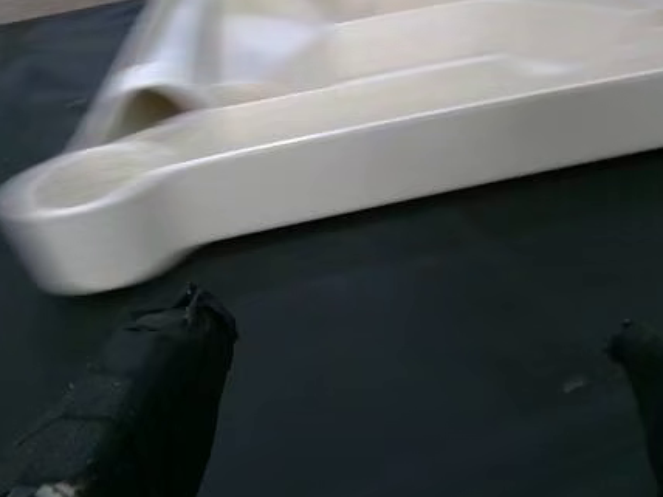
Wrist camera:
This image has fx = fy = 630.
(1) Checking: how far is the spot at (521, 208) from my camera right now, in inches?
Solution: It's about 8.7 in away.
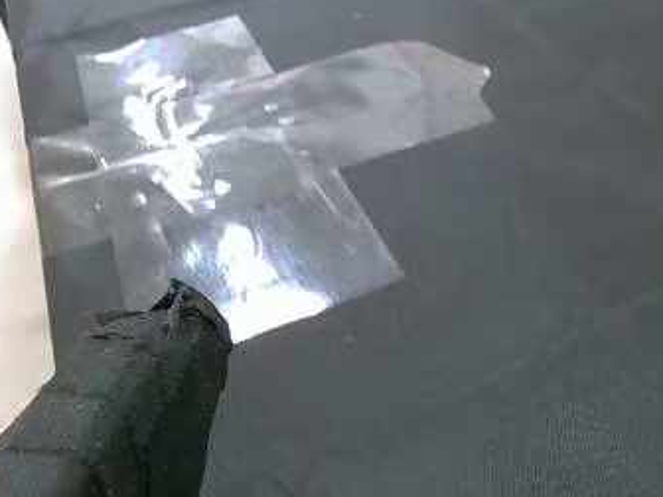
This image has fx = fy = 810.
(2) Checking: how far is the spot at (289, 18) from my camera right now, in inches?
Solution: It's about 11.4 in away.
